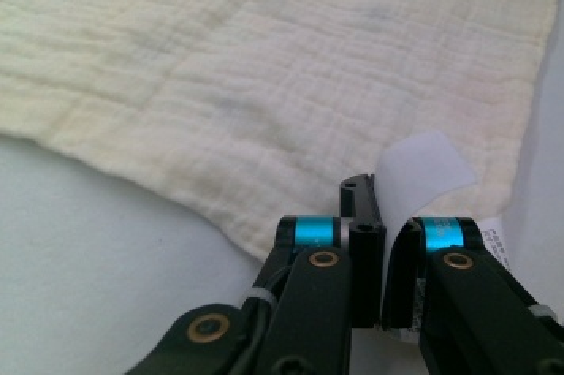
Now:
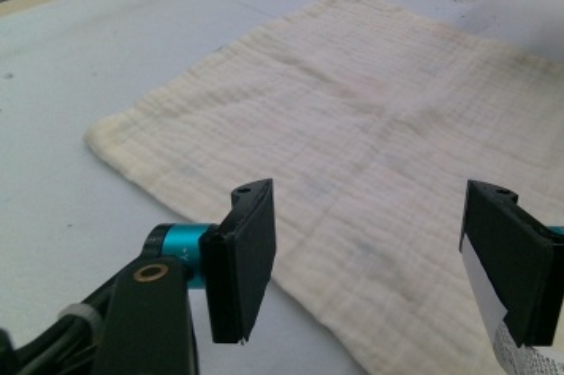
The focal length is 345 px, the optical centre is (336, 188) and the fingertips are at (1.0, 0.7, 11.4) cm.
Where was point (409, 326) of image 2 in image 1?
[294, 183]
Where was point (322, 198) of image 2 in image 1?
[161, 60]
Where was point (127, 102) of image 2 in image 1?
out of view
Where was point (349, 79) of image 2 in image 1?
out of view
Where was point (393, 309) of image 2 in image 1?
[271, 165]
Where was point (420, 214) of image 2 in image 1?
[304, 57]
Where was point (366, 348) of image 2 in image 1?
[233, 217]
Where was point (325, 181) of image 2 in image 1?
[165, 36]
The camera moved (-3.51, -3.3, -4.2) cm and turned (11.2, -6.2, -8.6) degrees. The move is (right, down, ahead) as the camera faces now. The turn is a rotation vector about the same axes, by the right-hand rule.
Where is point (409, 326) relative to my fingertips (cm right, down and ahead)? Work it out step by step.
Match in image 1: (294, 183)
Lens distortion: small
Corrected for the turn = (294, 183) rotated by (-11.2, 6.2, 8.6) degrees = (327, 247)
Parallax in x = 327 - 409 = -82 px
Pixels from centre = 327 - 336 = -9 px
Depth = (focal length * move right - pixels from centre * move ahead) / parallax = (345 * (-3.51) - (-9) * (-4.2)) / (-82) = (-1210.95 - 37.8) / (-82) = -1248.75 / (-82) = 15.2 cm
Right of the camera = (x - centre x) * depth / focal length = (409 - 336) * 15.2 / 345 = 3.2 cm
Down from the camera = (y - centre y) * depth / focal length = (326 - 188) * 15.2 / 345 = 6.1 cm
Offset = (right, down, depth) - fingertips = (3.2, 6.1, 15.2) - (1.0, 0.7, 11.4) = (2.2, 5.4, 3.8) cm
Between the fingers? no
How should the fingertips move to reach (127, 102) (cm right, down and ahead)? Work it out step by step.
Match in image 1: out of view, so can't triangulate
Estimated depth ≈ 24.0 cm
Right of the camera ≈ -14.7 cm
Down from the camera ≈ -6.1 cm
Offset = (right, down, depth) - fingertips = (-14.7, -6.1, 24.0) - (1.0, 0.7, 11.4) = (-15.7, -6.8, 12.6) cm
Between the fingers? no
